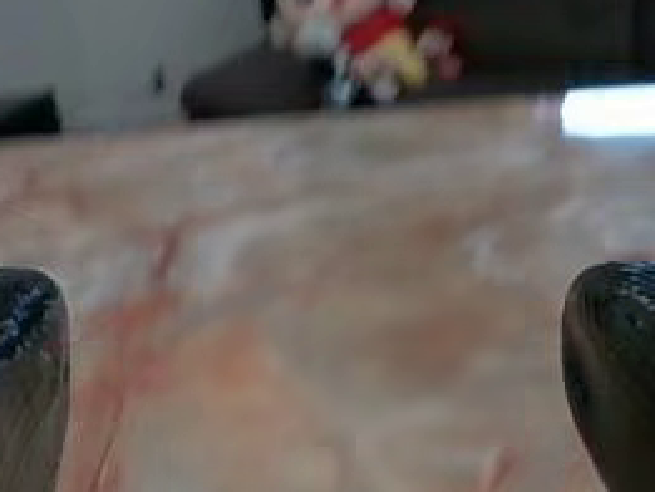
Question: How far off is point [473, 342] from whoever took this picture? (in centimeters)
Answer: Depth: 43.0 cm.

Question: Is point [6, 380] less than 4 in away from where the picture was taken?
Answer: yes

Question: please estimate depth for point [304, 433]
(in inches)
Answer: That's 14.7 in.

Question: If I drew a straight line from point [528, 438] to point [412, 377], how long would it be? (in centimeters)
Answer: Looks like 6.2 cm.

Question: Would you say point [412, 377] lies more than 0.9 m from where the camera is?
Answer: no

